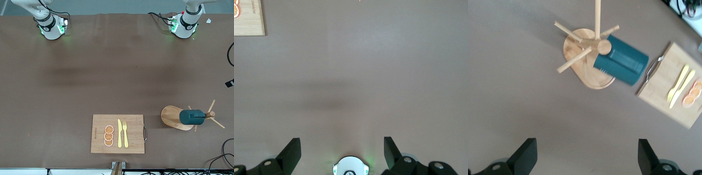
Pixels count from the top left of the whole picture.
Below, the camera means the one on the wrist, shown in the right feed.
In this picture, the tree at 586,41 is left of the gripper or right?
left
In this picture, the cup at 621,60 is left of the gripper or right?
right
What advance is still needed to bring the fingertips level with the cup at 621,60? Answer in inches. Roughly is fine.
6 inches
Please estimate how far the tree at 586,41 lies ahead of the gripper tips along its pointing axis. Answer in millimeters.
217 millimeters
